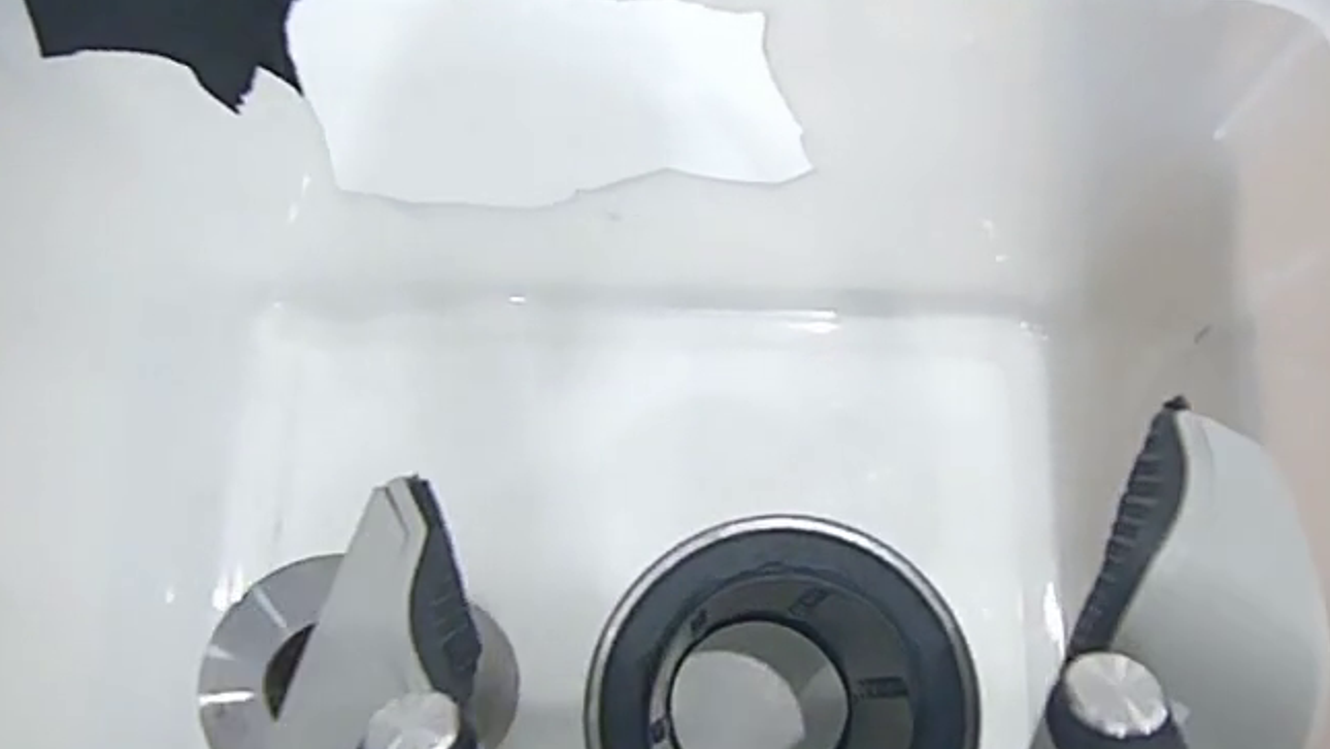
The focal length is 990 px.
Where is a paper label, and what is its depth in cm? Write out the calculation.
Location: (543, 91)
Endpoints: (302, 91), (780, 91)
Apparent size = 780 − 302 = 478 px
True size ≈ 7.1 cm
Distance from the camera = focal length × true size / apparent size = 990 × 7.1 / 478 = 14.7 cm
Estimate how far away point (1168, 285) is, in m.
0.172
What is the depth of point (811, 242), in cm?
19.2
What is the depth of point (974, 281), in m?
0.207
